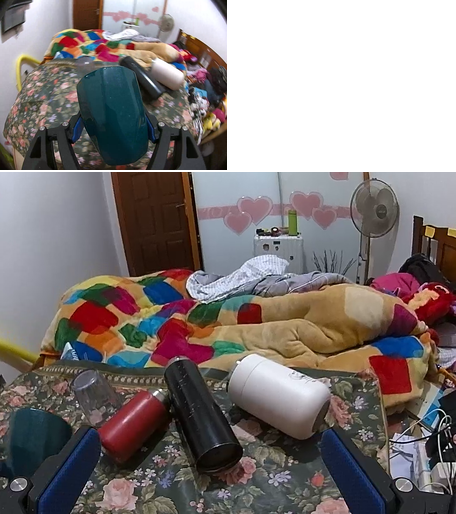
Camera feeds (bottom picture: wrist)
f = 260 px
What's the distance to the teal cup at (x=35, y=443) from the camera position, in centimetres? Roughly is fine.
Roughly 18 cm from the viewpoint.
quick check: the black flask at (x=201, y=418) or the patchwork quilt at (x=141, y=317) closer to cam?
It looks like the black flask is nearer.
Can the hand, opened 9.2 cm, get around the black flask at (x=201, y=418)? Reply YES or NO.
YES
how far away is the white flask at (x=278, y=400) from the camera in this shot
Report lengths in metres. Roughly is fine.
0.32 m, roughly.
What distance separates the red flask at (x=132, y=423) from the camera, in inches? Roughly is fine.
13 in, roughly.
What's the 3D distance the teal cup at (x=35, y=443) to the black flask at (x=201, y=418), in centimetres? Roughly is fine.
approx 20 cm
